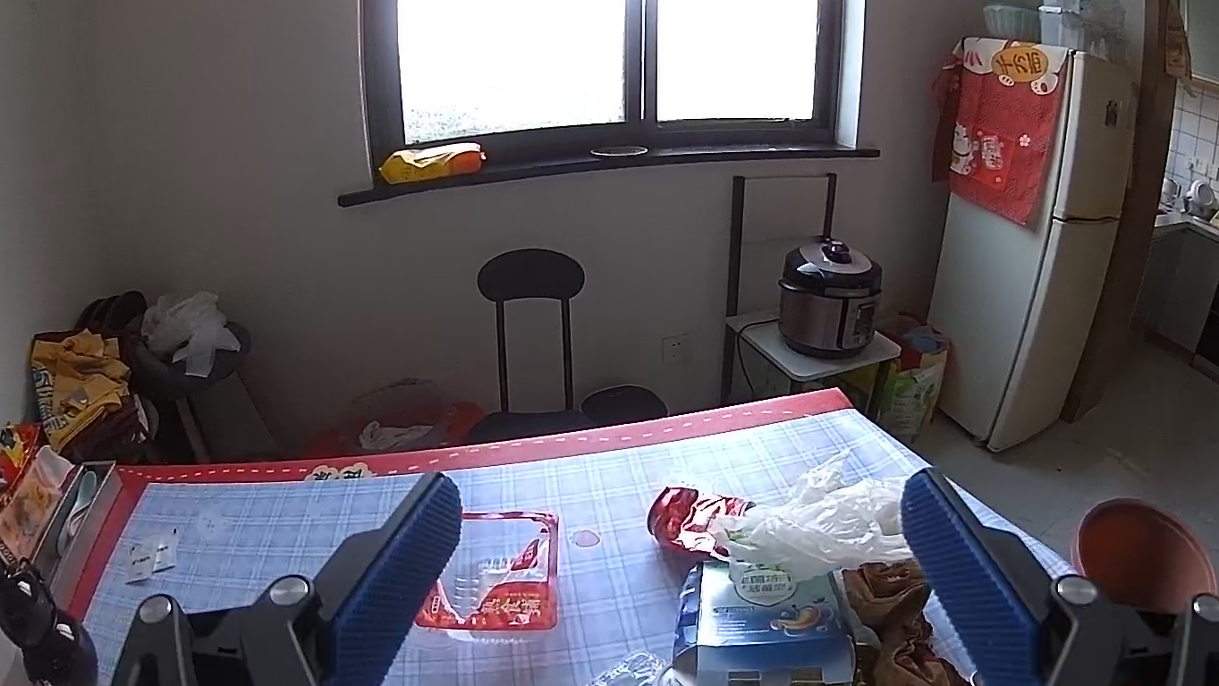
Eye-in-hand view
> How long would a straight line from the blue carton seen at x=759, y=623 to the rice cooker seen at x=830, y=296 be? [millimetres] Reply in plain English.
Close to 1083 millimeters.
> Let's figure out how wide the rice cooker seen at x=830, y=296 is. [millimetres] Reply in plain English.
Approximately 265 millimeters.
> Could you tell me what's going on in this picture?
A gripper's two blue-padded fingers are held over a table with a checked cloth, cluttered with packaging and plastic bags, in a room with a window, a chair and a fridge.
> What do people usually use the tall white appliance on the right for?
It is a fridge, used to keep food and drinks cold.
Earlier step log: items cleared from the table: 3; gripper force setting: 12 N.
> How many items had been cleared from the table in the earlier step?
3 items
